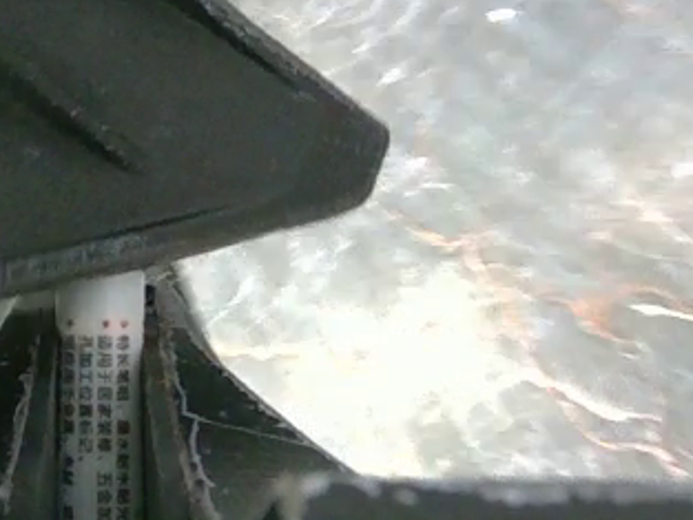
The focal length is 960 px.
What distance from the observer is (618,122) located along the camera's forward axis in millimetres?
322

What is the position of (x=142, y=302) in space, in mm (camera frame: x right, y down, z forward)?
(-26, 5, 121)

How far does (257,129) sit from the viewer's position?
0.124 meters

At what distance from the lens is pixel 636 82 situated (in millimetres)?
321

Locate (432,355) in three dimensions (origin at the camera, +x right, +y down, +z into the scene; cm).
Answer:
(2.7, 3.2, 34.0)

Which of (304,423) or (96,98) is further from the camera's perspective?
(304,423)

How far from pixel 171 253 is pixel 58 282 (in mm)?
16

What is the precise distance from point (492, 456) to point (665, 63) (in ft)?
0.437

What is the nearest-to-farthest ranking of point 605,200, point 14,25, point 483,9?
point 14,25 → point 605,200 → point 483,9

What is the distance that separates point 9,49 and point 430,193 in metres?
0.257

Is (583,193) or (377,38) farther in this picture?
(377,38)

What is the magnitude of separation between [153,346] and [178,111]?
2.9 centimetres

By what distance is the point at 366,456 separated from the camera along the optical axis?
0.347 meters

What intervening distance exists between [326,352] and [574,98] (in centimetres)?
12.1

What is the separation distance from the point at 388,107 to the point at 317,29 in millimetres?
46

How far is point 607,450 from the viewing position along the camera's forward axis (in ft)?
1.028

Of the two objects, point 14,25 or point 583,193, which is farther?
point 583,193

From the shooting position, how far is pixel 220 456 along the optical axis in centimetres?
8.2

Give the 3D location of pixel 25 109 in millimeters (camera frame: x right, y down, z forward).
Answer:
(-36, -17, 103)

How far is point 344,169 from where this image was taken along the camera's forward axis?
133mm

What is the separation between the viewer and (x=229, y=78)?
0.122 m

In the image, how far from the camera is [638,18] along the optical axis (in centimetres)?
32.3

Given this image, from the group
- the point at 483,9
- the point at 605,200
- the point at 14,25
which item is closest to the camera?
the point at 14,25
